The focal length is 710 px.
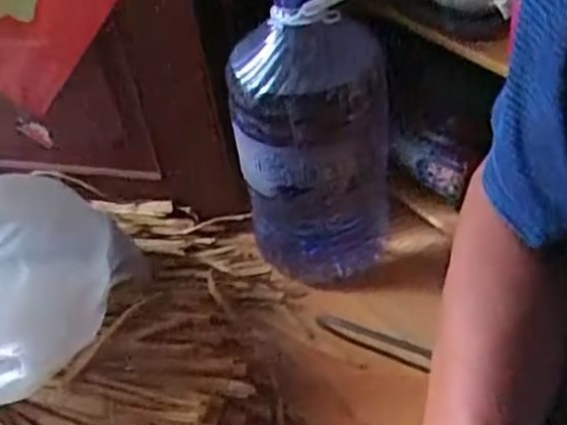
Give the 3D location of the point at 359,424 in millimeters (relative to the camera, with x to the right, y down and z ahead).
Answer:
(105, 294, 972)

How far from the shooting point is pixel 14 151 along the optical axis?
1217 millimetres

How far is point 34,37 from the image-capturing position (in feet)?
3.634

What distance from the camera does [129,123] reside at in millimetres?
1101

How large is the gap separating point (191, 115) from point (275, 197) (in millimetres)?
225

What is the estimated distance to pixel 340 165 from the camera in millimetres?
1021

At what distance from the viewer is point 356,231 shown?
110.5 centimetres

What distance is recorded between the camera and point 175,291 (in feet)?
3.448

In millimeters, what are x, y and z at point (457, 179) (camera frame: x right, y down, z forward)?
(272, -51, 1095)

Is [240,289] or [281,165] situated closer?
[281,165]

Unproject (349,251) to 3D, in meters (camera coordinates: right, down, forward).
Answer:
(0.106, 0.062, 1.124)

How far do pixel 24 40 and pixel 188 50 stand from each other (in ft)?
1.001

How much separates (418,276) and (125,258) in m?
0.469

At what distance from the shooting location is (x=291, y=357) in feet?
3.370

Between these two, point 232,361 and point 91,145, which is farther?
point 91,145

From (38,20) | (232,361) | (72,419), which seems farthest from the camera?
(38,20)

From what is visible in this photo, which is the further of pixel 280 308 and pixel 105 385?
pixel 280 308

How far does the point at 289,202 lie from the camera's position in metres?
1.029

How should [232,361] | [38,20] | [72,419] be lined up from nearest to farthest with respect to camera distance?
[72,419], [232,361], [38,20]

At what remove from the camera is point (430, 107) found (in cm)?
103.6

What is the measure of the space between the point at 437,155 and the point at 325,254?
23.2cm

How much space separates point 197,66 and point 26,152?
0.366m

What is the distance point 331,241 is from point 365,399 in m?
0.246
